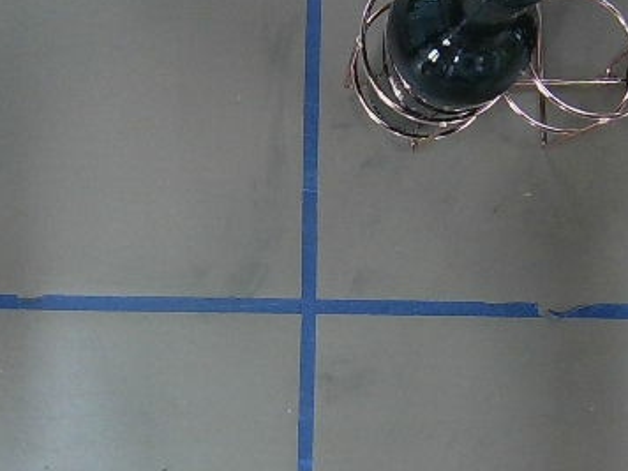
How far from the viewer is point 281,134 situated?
540mm

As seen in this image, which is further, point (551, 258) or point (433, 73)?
point (551, 258)

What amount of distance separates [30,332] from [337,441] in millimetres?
213

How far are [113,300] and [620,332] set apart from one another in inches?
13.22

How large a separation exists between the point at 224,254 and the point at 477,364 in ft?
0.60

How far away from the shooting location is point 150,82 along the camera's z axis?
54.0cm

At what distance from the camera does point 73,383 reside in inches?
20.98

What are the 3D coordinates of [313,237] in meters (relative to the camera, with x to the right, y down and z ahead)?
(-0.001, 0.001, 0.538)

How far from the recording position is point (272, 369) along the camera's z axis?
0.53 m

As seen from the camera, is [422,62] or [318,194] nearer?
[422,62]

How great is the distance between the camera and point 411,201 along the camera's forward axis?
53.9 centimetres

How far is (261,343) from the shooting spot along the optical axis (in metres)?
0.54

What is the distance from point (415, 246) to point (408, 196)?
0.03m

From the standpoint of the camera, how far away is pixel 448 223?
539mm

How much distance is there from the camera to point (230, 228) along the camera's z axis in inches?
21.16

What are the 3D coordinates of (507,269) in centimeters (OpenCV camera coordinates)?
(12.8, 2.2, 53.8)

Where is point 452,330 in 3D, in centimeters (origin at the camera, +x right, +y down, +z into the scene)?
(9.2, 6.3, 53.6)

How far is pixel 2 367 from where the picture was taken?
1.748ft

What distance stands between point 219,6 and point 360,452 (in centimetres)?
30.8

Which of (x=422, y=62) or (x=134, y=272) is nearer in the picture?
(x=422, y=62)
